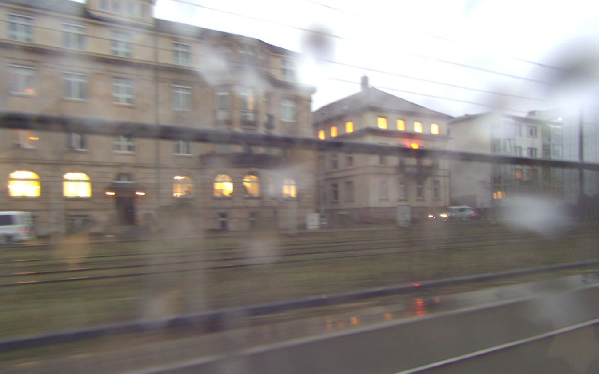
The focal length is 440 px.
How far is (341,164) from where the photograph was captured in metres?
52.7

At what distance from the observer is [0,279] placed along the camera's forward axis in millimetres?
6496

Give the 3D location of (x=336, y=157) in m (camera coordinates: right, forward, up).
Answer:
(4.34, 53.69, 3.34)

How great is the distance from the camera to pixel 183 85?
11.5 ft

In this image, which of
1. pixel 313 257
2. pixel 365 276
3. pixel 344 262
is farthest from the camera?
pixel 313 257

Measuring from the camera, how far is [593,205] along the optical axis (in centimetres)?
426

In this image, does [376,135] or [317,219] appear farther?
[376,135]

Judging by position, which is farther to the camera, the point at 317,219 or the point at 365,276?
the point at 317,219

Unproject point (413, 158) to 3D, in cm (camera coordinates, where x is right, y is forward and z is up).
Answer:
(1333, 5289, 320)

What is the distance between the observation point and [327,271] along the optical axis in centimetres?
639

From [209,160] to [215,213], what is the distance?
25 cm

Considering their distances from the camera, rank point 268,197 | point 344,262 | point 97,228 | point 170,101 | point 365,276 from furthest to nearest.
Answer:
point 268,197 → point 344,262 → point 365,276 → point 170,101 → point 97,228

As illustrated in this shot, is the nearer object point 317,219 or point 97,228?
point 97,228

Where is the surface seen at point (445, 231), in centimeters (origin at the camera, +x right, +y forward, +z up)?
(99, 304, -30)

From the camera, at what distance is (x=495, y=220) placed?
11.4 ft

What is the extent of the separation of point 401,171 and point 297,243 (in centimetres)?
3928

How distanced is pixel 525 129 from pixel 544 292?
69.9 metres

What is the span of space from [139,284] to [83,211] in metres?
31.3

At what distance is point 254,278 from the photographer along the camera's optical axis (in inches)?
244

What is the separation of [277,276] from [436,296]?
2483 millimetres

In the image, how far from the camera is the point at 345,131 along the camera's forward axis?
5167 centimetres

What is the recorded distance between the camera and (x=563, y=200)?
396 cm

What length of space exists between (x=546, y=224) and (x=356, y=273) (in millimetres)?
2783
